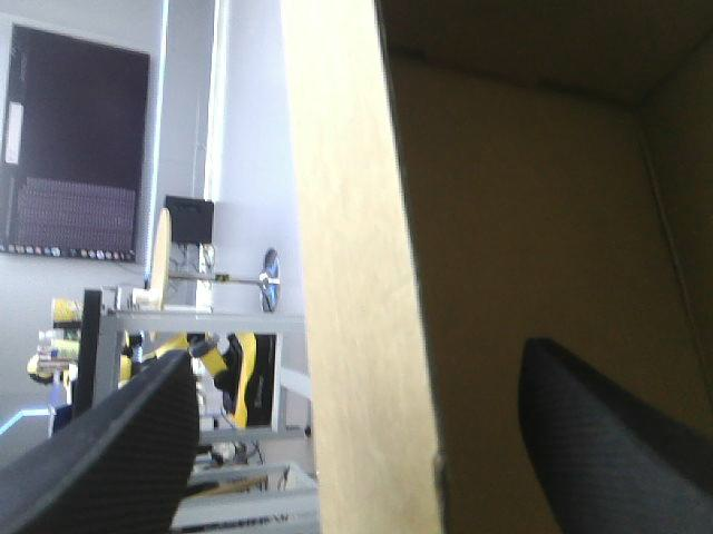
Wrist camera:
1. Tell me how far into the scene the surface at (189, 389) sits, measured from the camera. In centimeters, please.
11.4 cm
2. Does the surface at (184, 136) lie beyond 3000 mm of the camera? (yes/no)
yes
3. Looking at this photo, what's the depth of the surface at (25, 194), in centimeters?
369.2 cm
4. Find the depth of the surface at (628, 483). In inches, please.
3.0 in
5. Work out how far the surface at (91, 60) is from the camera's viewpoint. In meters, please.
3.879 m
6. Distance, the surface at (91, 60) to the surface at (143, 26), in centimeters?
45.5 cm
